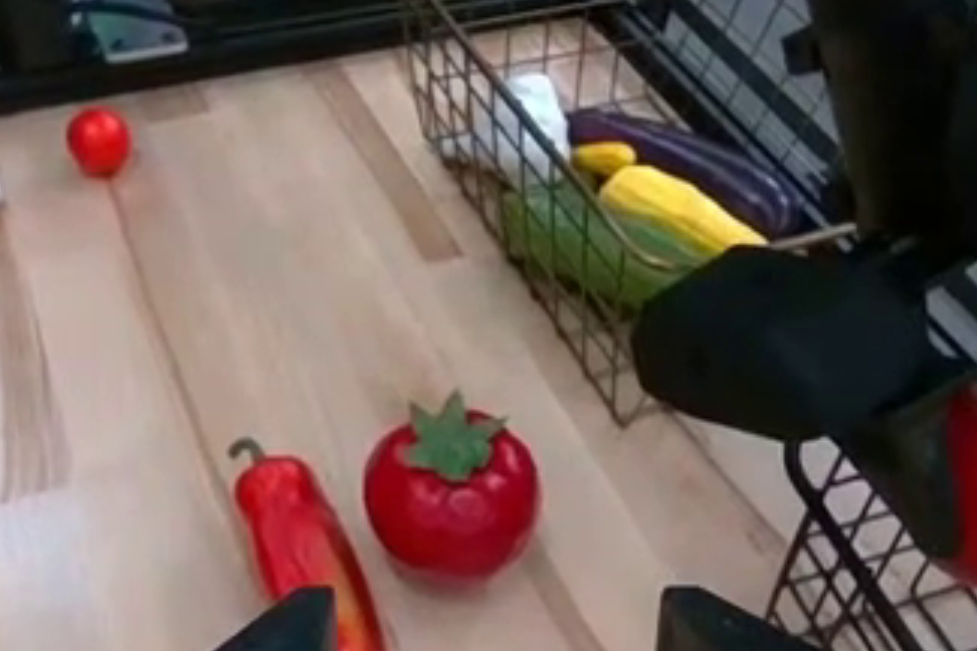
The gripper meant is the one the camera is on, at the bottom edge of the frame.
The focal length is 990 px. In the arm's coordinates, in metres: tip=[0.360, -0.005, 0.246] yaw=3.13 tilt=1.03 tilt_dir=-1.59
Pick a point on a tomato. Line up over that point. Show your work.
Tomato: at (450, 483)
Going straight down, the gripper lands: below the picture
Gap right in the picture ≈ 0.002 m
Gap up in the picture ≈ 0.169 m
Picture right, in the arm's axes = (cos(yaw), sin(yaw)) = (cos(3.13), sin(3.13)) = (-1.000, 0.012)
Picture up, in the arm's axes = (-sin(yaw), cos(yaw)) = (-0.012, -1.000)
Move = gap right × picture right + gap up × picture up = 0.002 × (-1.000, 0.012) + 0.169 × (-0.012, -1.000) = (-0.004, -0.169) m
Goal = tip + move = (0.360, -0.005) + (-0.004, -0.169) = (0.356, -0.174) m
Length of the move = √((-0.004)² + (-0.169)²) = 0.169 m
Already lined up (within 0.02 m)? 0.169 ≥ 0.02, so no
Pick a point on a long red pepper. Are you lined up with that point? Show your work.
Long red pepper: at (303, 553)
Going straight down, the gripper lands: below the picture
Gap right in the picture ≈ -0.052 m
Gap up in the picture ≈ 0.153 m
Picture right, in the arm's axes = (cos(yaw), sin(yaw)) = (cos(3.13), sin(3.13)) = (-1.000, 0.012)
Picture up, in the arm's axes = (-sin(yaw), cos(yaw)) = (-0.012, -1.000)
Move = gap right × picture right + gap up × picture up = -0.052 × (-1.000, 0.012) + 0.153 × (-0.012, -1.000) = (0.050, -0.154) m
Goal = tip + move = (0.360, -0.005) + (0.050, -0.154) = (0.410, -0.159) m
Length of the move = √(0.050² + (-0.154)²) = 0.162 m
Lined up (within 0.02 m)? 0.162 ≥ 0.02, so no
